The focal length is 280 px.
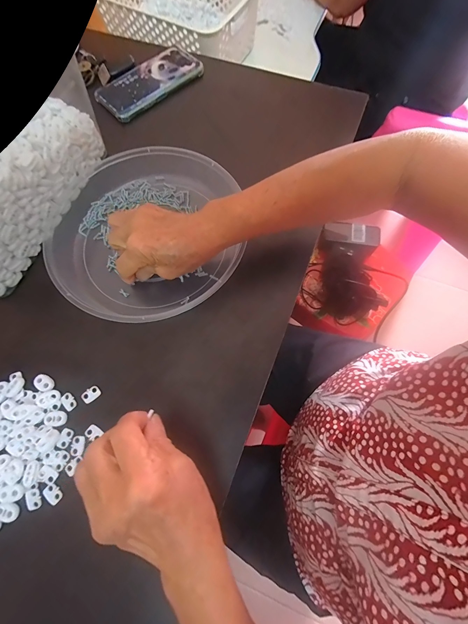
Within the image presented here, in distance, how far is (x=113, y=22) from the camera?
56.4cm

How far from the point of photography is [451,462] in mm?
188

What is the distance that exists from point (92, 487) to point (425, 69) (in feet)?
3.19

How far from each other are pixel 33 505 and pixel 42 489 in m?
0.01

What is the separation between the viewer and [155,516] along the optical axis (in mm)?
180

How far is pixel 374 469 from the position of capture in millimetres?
241

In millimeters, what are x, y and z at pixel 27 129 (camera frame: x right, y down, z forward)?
(-235, -208, 320)

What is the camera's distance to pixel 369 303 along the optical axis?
2.026 feet

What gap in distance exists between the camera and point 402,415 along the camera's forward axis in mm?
231

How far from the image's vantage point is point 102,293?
33.9 cm

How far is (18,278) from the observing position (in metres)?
0.35

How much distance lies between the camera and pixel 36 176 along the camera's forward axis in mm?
313

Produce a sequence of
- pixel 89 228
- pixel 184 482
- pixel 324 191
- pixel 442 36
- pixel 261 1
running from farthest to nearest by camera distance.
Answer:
pixel 261 1 → pixel 442 36 → pixel 89 228 → pixel 324 191 → pixel 184 482

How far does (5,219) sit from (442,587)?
47.2cm

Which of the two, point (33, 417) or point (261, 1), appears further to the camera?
point (261, 1)

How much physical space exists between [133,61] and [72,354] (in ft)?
1.64

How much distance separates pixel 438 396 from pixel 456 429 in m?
0.03

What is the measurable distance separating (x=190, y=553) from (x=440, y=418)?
200 millimetres

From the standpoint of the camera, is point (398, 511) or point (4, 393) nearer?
point (398, 511)

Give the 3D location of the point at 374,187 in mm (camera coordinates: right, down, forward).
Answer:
(128, -114, 257)

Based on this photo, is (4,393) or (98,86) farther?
(98,86)

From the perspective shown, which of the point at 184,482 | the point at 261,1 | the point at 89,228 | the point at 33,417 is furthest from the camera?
the point at 261,1

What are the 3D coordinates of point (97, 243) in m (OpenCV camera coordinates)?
(-0.176, -0.089, 0.364)
